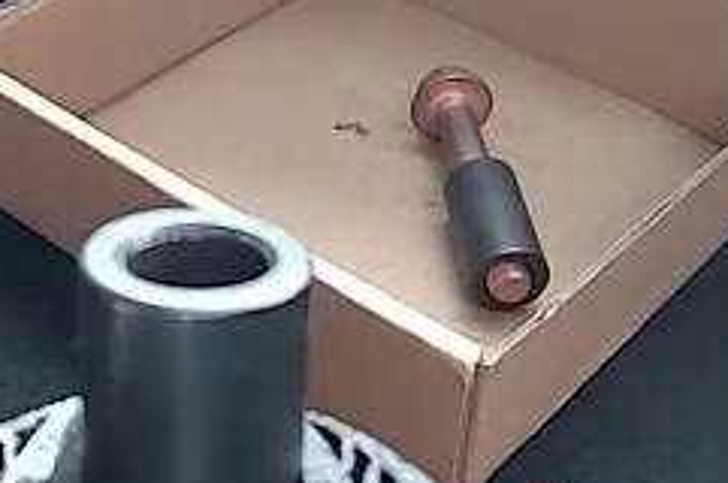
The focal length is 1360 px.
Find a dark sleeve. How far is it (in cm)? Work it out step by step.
Location: (191, 333)
Edges: (86, 442), (300, 442)
Span in the image = 300 - 86 = 214 px
Physical span ≈ 1.9 cm
Depth = focal length * physical span / span in the image = 1360 * 1.9 / 214 = 12.1 cm
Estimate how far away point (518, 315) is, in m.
0.311
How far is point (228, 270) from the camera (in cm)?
12.5
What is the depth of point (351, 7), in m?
0.415
